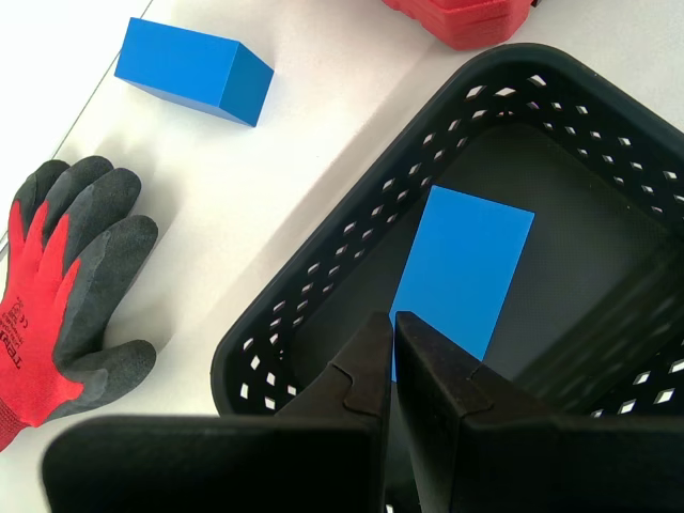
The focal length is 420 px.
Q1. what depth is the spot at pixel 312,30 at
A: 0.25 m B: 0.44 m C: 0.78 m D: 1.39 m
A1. A

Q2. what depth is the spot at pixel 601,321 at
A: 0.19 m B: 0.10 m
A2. A

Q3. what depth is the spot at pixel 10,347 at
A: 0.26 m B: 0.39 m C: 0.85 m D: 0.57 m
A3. A

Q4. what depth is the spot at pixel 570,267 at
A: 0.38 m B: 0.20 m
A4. B

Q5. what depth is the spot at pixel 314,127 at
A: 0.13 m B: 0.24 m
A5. B

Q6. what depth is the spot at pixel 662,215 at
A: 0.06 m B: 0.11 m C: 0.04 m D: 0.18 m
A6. D

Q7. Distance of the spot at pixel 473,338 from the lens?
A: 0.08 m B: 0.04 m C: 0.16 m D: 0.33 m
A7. C

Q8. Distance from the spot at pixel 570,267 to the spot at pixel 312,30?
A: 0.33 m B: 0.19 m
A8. B

